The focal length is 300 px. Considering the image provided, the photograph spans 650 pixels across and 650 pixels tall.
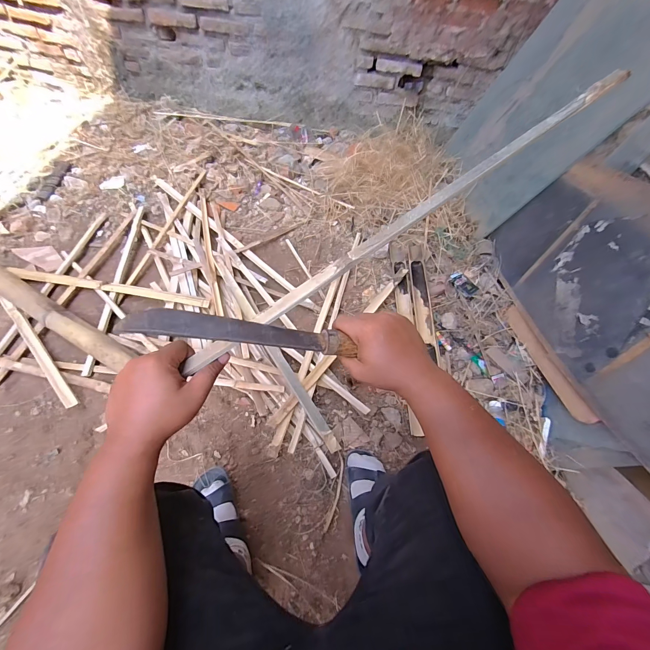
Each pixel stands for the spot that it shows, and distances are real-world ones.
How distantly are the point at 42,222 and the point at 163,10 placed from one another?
3.992 feet

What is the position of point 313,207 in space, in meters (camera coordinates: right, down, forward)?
(-0.052, -0.528, 1.365)

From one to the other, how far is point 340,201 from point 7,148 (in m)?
1.569

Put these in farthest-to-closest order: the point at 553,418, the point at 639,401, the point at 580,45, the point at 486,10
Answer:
1. the point at 486,10
2. the point at 580,45
3. the point at 553,418
4. the point at 639,401

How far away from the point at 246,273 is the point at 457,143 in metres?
1.426

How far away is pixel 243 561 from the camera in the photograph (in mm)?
603

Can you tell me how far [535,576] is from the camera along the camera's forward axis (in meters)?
0.277

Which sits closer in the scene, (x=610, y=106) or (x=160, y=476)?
(x=160, y=476)

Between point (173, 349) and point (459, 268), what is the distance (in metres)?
1.113

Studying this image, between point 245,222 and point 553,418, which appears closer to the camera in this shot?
point 553,418

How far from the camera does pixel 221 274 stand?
40.44 inches

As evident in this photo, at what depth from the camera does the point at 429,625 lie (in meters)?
0.316

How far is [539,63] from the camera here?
1.273 metres

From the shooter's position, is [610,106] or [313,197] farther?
[313,197]

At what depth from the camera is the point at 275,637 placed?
351mm

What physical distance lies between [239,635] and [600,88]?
751mm

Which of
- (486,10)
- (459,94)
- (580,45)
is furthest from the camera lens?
(459,94)

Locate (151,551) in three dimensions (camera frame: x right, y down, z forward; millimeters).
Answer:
(-161, 208, 279)

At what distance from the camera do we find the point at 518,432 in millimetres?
871

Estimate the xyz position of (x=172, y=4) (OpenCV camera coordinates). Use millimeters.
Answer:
(-735, -1534, 1457)

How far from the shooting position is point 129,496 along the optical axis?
27.4cm

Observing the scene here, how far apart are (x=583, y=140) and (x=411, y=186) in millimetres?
589

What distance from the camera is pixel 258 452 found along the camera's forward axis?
0.790 m
